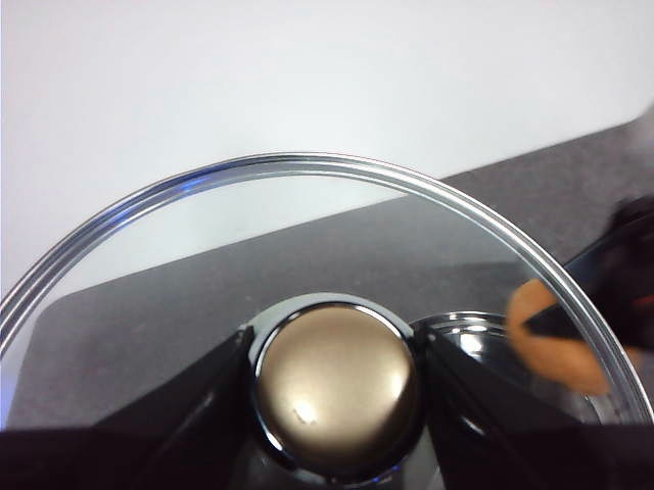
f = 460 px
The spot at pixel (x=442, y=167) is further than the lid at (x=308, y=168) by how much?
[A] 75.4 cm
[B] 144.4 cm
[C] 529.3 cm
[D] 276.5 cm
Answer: [A] 75.4 cm
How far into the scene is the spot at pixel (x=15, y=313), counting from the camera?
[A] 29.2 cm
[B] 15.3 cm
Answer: [B] 15.3 cm
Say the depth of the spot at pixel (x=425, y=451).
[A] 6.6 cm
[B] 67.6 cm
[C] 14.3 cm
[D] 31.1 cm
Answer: [C] 14.3 cm
